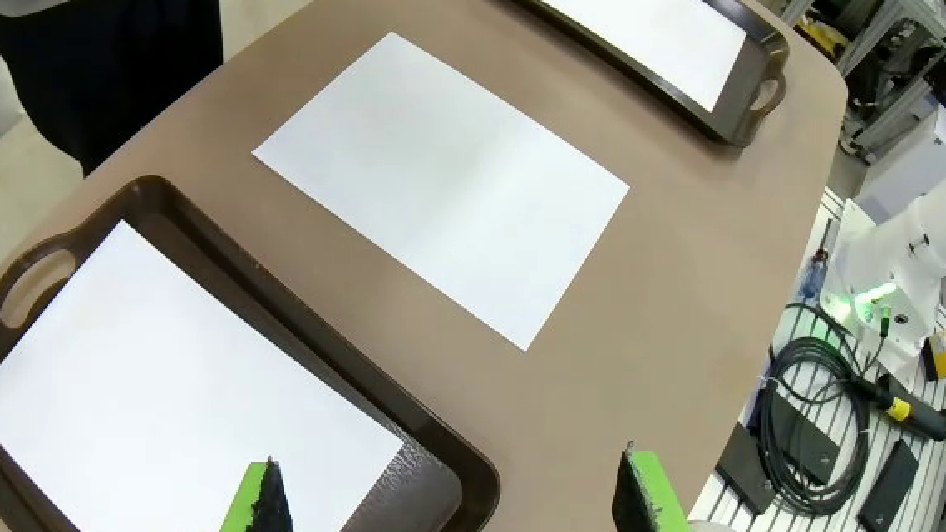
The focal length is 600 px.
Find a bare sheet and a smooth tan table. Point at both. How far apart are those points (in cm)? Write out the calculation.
Bare sheet: pixel (448, 185), depth ≈ 53.8 cm
Smooth tan table: pixel (655, 330), depth ≈ 51.8 cm
Difference across the image ≈ 22.9 cm
Depth difference = 53.8 - 51.8 = 2.0 cm
Straight-line distance = √(difference across the image² + depth difference²) = √(22.9² + 2.0²) = 23.0 cm
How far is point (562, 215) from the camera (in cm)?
54.6
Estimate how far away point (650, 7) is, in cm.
68.8
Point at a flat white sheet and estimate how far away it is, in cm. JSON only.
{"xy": [172, 409], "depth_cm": 41.8}
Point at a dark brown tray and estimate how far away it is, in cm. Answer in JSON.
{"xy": [429, 487], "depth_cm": 43.0}
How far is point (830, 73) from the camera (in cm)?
73.8
